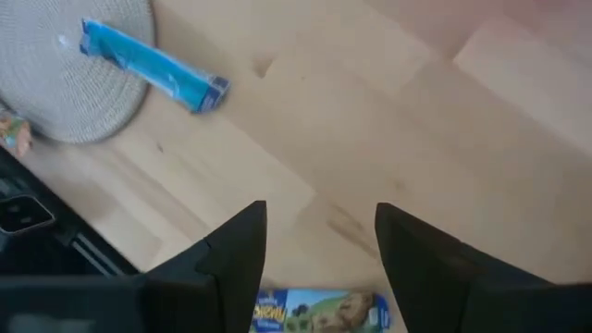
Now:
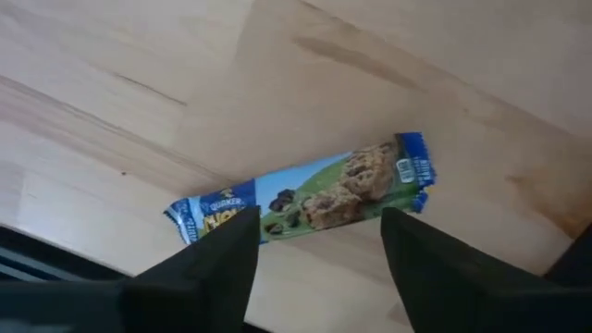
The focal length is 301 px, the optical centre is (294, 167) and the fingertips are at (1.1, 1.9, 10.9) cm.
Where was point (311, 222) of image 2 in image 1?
[313, 330]
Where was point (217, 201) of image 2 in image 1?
[263, 297]
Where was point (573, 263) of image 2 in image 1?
out of view
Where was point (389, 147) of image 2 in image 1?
[367, 299]
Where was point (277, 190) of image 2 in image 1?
[299, 302]
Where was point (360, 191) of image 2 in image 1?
[345, 320]
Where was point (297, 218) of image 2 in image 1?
[306, 325]
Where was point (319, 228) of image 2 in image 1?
out of view
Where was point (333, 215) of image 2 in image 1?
[327, 330]
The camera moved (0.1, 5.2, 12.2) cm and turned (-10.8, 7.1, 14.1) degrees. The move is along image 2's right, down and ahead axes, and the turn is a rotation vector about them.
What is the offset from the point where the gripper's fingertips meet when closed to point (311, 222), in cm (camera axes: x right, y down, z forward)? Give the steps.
In image 1: (313, 330)
Lens distortion: small, but the parallax is too slight for a reliable depth
Estimated depth ≈ 12.4 cm
Right of the camera = (x − centre x) × depth / focal length = (311 − 294) × 12.4 / 301 = 0.7 cm
Down from the camera = (y − centre y) × depth / focal length = (222 − 167) × 12.4 / 301 = 2.3 cm
From the fingertips = (right, down, depth) − fingertips = (0.7, 2.3, 12.4) − (1.1, 1.9, 10.9) = (-0.4, 0.4, 1.5) cm
Would the fingertips close on that exact spot? maybe
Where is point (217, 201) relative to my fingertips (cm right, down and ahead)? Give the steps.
In image 1: (263, 297)
Lens distortion: too large to triangulate
Estimated depth ≈ 14.0 cm
Right of the camera = (x − centre x) × depth / focal length = (217 − 294) × 14.0 / 301 = -3.6 cm
Down from the camera = (y − centre y) × depth / focal length = (201 − 167) × 14.0 / 301 = 1.6 cm
From the fingertips = (right, down, depth) − fingertips = (-3.6, 1.6, 14.0) − (1.1, 1.9, 10.9) = (-4.7, -0.3, 3.1) cm
Would the fingertips close on that exact spot? no
